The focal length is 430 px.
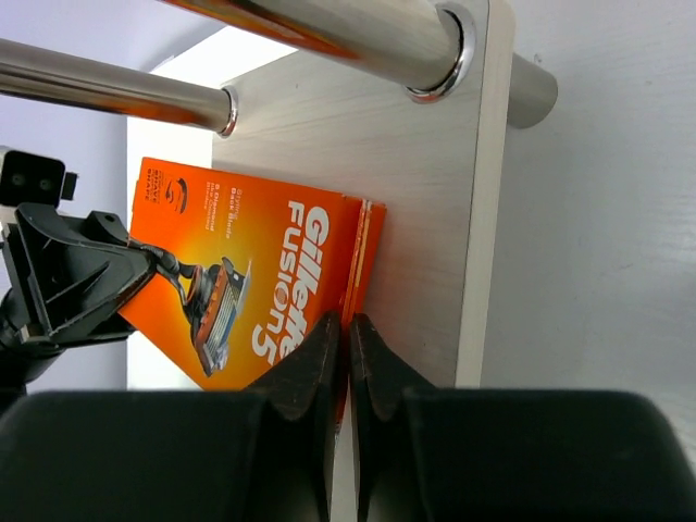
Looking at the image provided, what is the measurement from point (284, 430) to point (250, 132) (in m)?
0.213

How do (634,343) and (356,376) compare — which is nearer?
(356,376)

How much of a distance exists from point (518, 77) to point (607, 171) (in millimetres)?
49

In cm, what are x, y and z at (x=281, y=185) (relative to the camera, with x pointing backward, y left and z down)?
(-16.7, 2.5, -2.9)

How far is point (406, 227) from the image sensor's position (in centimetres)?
15.2

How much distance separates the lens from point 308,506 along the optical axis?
70 millimetres

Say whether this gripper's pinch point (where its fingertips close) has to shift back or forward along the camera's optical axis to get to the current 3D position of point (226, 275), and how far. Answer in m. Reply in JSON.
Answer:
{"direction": "forward", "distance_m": 0.041}

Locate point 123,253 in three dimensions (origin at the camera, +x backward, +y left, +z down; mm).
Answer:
(-248, 130, -3)

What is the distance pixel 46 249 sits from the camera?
27.6cm

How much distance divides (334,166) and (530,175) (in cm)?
8.4

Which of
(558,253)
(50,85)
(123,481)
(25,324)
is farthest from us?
(25,324)

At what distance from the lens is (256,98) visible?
0.751 ft

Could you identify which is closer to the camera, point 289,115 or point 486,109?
point 486,109

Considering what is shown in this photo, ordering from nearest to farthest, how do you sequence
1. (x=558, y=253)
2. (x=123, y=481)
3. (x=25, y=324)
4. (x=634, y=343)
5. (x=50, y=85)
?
1. (x=123, y=481)
2. (x=634, y=343)
3. (x=558, y=253)
4. (x=50, y=85)
5. (x=25, y=324)

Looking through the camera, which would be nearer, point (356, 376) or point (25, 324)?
point (356, 376)

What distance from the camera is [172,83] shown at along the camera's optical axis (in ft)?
0.767

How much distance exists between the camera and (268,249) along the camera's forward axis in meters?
0.168

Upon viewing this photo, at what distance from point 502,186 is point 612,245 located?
0.052 m

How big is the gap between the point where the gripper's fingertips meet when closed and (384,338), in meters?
0.025

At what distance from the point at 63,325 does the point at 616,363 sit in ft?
0.960

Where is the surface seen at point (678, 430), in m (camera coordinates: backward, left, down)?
(-0.146, -0.115, 0.059)

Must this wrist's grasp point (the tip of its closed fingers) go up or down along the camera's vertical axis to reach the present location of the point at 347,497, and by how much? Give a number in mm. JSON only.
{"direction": "down", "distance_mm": 82}

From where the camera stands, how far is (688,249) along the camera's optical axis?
14.3 cm

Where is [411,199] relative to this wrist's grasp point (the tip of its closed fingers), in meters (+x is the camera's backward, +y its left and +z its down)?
(-0.001, -0.026, -0.040)

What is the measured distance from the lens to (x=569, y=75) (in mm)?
170

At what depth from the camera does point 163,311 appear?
0.756ft

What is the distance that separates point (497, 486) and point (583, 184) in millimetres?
168
